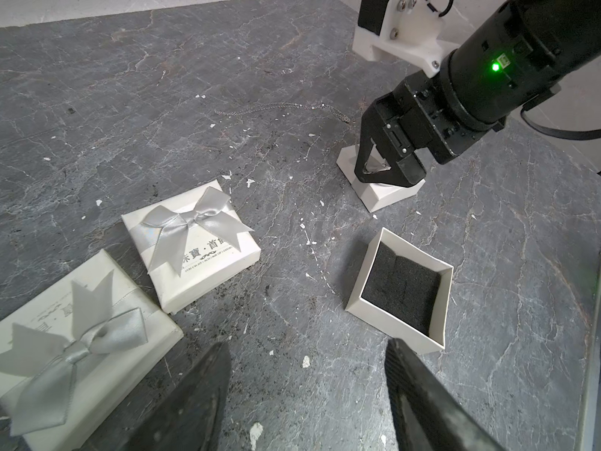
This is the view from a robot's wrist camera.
If the robot was trying to centre the large bow-topped box at (69, 353), did its aim overshoot to the right?
A. no
B. yes
B

After a quarter turn to the right, which edge would the large bow-topped box at (69, 353) be closer to, the bottom or top?
A. bottom
B. top
B

